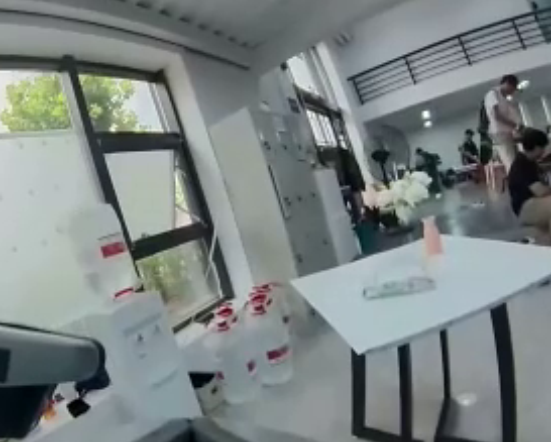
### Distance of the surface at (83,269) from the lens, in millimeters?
The surface at (83,269) sits about 1197 millimeters away.

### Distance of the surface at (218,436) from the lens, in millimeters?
The surface at (218,436) sits about 84 millimeters away.

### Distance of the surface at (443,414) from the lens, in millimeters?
The surface at (443,414) sits about 1144 millimeters away.

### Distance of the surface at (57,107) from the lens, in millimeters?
The surface at (57,107) sits about 1714 millimeters away.

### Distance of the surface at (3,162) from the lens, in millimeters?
The surface at (3,162) sits about 1332 millimeters away.

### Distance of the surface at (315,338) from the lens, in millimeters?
The surface at (315,338) sits about 2277 millimeters away.

